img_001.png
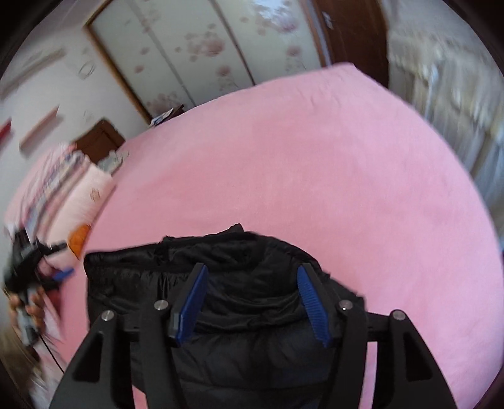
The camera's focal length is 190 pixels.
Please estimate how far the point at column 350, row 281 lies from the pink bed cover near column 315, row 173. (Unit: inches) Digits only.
9.9
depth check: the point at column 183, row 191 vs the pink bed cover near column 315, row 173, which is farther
point at column 183, row 191
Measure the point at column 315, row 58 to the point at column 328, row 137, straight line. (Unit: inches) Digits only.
58.8
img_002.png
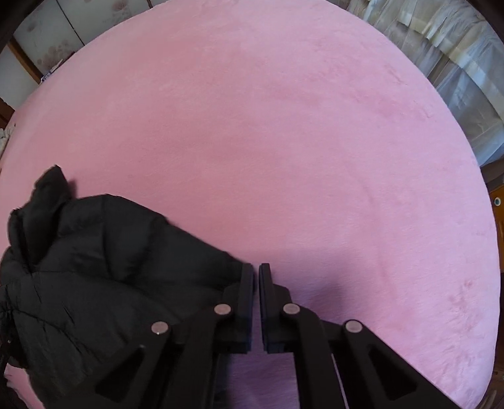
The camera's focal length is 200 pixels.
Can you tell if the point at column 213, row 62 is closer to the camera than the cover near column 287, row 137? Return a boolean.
False
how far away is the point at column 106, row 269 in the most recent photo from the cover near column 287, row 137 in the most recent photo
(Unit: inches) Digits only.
7.3
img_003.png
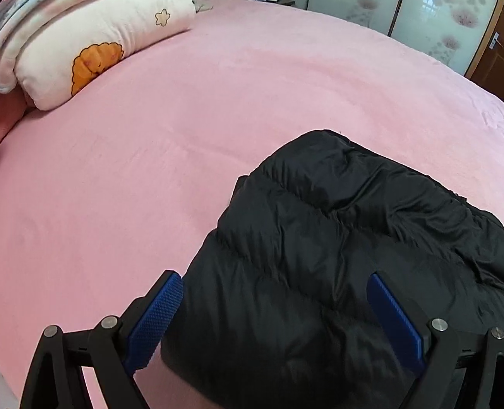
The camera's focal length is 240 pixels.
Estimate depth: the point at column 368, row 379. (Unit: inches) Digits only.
4.8
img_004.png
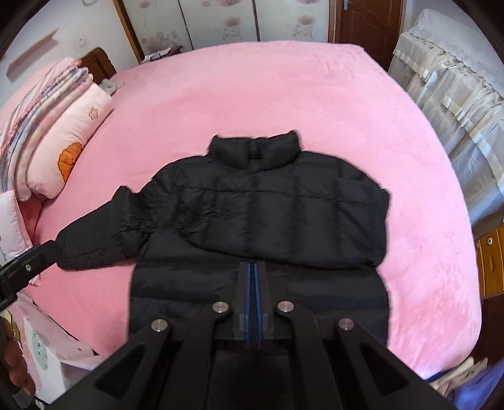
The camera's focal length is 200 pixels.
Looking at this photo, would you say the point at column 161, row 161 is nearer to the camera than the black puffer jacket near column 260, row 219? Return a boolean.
False
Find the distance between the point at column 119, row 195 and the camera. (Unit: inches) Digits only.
15.5
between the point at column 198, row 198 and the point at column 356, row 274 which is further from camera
point at column 198, row 198
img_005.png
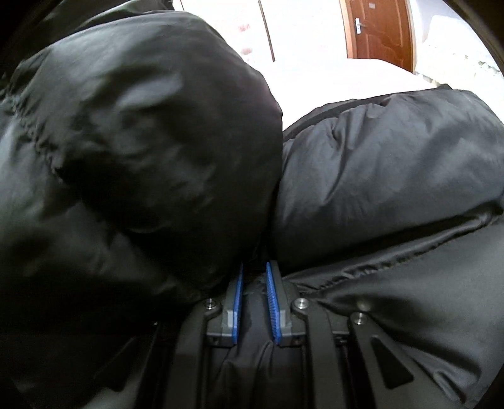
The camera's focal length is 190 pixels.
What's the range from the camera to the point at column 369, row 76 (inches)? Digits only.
16.1
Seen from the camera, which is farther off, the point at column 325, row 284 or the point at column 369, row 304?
point at column 325, row 284
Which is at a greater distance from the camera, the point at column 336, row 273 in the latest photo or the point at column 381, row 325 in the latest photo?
point at column 336, row 273 in the latest photo
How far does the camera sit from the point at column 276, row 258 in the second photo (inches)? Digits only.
5.7
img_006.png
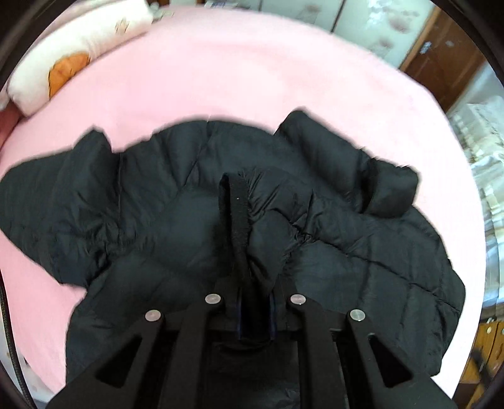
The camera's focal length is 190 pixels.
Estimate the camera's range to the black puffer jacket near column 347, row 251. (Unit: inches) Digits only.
7.7
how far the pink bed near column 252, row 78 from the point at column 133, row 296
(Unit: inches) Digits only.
19.8
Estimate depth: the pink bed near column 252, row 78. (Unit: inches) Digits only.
15.9
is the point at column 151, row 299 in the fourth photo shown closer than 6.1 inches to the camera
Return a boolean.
False
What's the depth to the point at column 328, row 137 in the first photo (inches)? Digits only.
18.6
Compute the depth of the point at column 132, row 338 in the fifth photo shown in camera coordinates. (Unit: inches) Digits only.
2.0
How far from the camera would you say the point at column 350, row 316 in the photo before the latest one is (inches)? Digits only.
2.4
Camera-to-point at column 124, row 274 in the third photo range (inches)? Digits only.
9.2
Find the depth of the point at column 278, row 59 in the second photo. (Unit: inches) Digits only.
8.4
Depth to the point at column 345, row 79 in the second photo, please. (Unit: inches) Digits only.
7.6
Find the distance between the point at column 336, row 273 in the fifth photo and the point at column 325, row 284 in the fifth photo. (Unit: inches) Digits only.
0.3
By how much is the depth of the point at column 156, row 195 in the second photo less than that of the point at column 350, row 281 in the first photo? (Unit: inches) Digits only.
3.6
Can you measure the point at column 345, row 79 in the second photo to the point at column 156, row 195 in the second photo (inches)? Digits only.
9.7
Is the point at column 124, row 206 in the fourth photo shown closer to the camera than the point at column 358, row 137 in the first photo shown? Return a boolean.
True
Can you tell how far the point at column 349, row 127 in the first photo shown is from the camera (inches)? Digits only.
18.2
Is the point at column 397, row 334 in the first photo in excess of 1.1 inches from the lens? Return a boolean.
True
